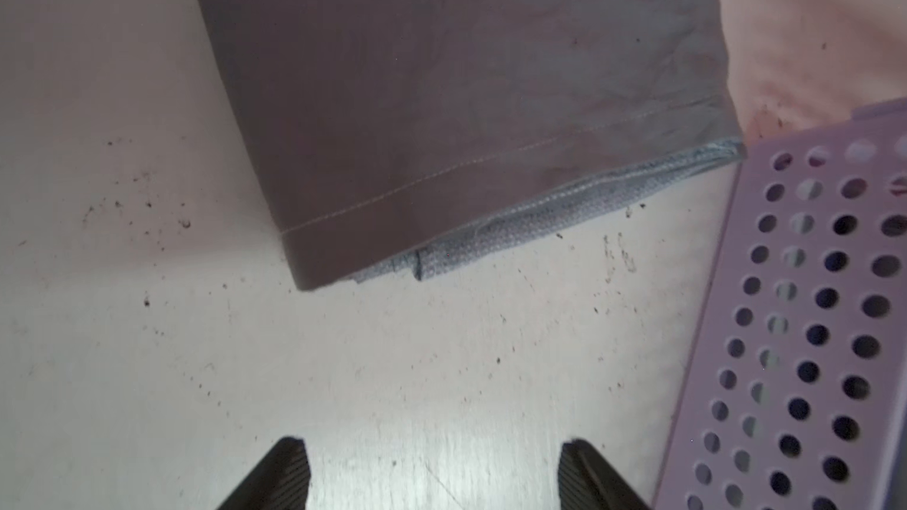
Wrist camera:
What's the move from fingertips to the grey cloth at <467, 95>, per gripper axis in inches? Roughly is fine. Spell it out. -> right by one inch, up by three inches, forward by four inches
